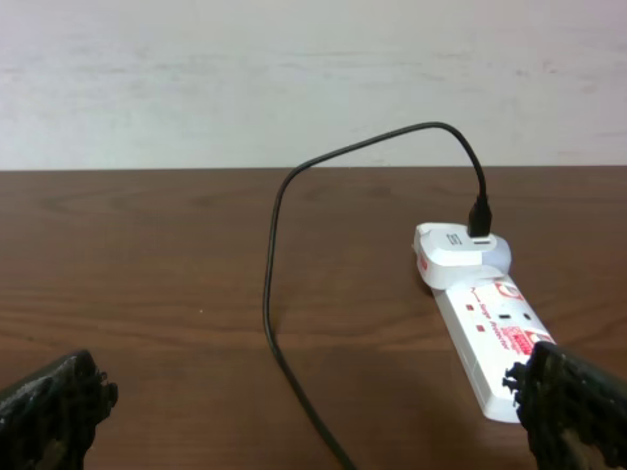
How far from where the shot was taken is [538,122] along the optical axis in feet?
1.937

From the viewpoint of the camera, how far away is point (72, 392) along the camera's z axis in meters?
0.078

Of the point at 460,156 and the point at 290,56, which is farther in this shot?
the point at 460,156

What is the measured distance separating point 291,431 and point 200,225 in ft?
0.894

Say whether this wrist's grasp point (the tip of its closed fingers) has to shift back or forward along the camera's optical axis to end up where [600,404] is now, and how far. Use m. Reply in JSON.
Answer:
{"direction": "back", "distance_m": 0.024}

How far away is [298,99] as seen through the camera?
1.860 ft

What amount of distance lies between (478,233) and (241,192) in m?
0.302

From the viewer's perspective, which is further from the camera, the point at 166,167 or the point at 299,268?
the point at 166,167

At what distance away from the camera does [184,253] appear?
42.1 cm

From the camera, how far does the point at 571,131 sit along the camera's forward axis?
59.8 cm

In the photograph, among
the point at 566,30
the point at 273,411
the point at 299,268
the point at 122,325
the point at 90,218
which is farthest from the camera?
the point at 566,30

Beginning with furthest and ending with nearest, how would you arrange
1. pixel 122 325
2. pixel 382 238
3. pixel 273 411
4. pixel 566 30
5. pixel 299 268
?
pixel 566 30
pixel 382 238
pixel 299 268
pixel 122 325
pixel 273 411

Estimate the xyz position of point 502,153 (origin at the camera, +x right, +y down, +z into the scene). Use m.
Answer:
(0.271, -0.117, 0.613)

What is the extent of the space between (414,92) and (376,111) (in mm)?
55

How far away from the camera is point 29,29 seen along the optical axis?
51.3 cm

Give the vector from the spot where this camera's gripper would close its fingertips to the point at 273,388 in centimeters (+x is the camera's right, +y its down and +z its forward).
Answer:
(-2.4, 6.9, 19.0)

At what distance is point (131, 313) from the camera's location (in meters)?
0.349

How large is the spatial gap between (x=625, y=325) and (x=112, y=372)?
1.297ft

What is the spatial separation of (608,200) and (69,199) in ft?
2.217

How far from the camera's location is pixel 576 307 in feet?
1.189

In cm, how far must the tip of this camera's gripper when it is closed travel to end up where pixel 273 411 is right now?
19.3

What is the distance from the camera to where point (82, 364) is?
3.33 inches

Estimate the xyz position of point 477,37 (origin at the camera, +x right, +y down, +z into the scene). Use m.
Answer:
(0.206, -0.249, 0.533)

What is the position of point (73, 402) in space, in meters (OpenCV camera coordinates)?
(-0.045, 0.031, 0.078)

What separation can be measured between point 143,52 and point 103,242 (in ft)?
0.839

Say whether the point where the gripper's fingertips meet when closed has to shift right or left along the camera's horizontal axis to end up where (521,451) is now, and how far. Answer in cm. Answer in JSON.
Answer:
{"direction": "right", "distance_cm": 12.4}

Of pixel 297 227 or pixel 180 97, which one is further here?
pixel 180 97
